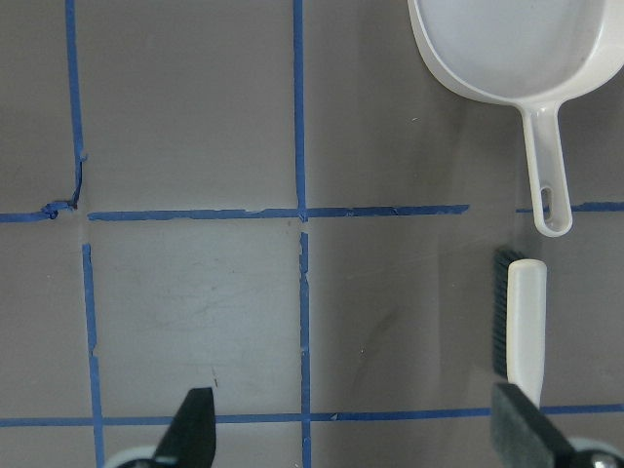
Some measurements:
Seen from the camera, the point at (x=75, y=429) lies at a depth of 53 centimeters.
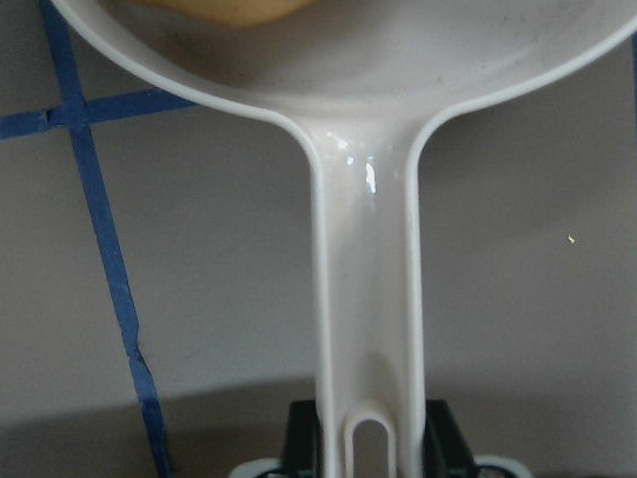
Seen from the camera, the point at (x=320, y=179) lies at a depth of 16 centimeters.
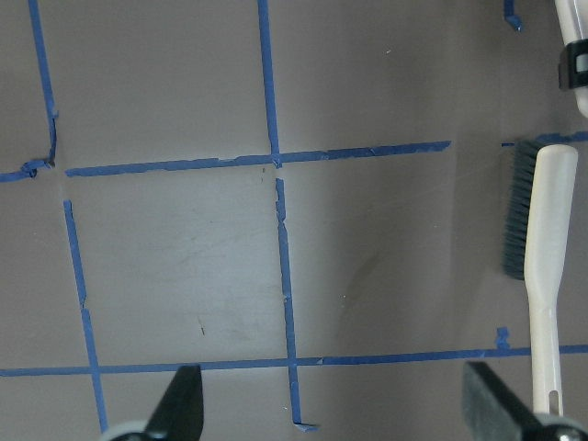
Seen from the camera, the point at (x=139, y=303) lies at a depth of 51 centimeters.
